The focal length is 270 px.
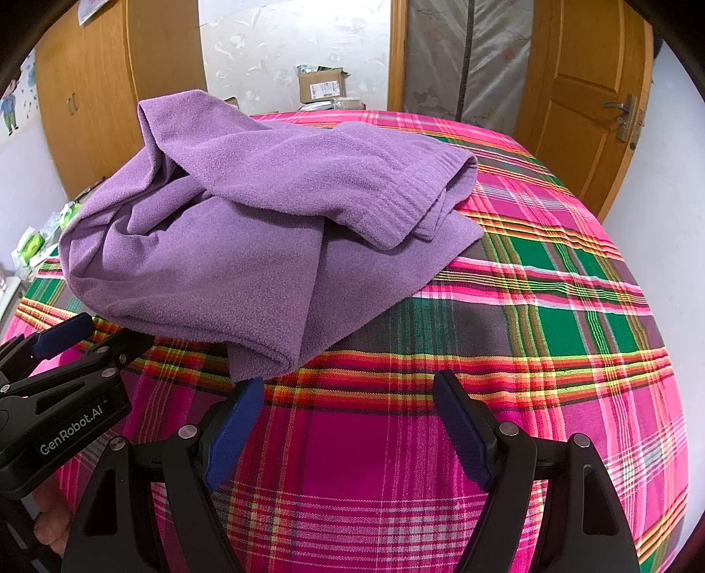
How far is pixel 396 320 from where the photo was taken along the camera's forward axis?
0.487ft

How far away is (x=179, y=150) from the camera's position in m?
0.139

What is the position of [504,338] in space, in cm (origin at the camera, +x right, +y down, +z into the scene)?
(8.9, 2.1, 13.9)

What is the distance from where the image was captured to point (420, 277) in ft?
0.533

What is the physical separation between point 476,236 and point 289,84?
1.361 metres

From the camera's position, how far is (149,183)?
0.499 feet

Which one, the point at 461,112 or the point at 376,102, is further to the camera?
the point at 461,112

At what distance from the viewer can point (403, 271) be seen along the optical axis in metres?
0.164

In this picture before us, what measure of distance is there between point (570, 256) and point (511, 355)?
0.474 ft

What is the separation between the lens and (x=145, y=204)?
6.16 inches

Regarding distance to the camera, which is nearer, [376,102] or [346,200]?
[346,200]

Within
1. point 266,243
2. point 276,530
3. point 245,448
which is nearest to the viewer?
point 276,530

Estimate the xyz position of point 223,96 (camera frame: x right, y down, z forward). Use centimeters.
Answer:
(-68.2, -109.9, 102.6)

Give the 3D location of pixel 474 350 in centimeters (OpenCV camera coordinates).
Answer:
(6.7, 2.6, 13.6)

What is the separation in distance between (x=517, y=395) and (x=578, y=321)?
3.39 inches

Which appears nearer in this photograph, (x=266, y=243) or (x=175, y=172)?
(x=266, y=243)

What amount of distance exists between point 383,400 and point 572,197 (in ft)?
1.278

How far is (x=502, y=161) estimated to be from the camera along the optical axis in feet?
1.064

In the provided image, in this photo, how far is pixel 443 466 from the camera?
100 mm

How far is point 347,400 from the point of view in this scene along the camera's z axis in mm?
121

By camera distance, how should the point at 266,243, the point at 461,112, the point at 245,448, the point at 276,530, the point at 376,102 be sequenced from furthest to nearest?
the point at 461,112, the point at 376,102, the point at 266,243, the point at 245,448, the point at 276,530

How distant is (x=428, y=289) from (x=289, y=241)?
0.087 meters

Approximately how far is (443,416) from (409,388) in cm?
2.8
